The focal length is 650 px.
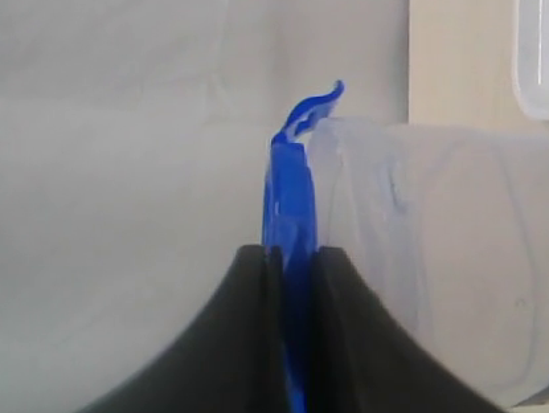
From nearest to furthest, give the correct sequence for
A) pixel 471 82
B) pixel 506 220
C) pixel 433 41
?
pixel 506 220 → pixel 471 82 → pixel 433 41

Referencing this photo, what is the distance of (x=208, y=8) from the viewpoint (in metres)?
0.57

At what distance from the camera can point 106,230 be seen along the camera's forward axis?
1.875 ft

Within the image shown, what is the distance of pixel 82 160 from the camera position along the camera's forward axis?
0.56 meters

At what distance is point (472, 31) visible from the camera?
452 millimetres

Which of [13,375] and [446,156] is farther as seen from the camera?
[13,375]

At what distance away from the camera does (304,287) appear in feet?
0.33

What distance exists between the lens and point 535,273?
0.15m

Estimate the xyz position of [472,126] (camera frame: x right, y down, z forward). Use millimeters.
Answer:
(142, -57, 457)

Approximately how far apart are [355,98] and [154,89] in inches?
7.14

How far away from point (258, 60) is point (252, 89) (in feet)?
0.09

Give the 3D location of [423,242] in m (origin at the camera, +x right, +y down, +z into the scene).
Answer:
(0.033, 0.008, 0.143)

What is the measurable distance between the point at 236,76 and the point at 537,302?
1.513ft

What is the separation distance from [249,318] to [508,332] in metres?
0.08

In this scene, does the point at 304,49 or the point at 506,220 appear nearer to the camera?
the point at 506,220

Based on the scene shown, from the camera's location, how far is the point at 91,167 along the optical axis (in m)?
0.57

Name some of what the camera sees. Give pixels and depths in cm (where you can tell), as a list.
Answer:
- container [475,249]: 14.5 cm
- lid [290,182]

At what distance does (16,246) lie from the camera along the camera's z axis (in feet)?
1.85
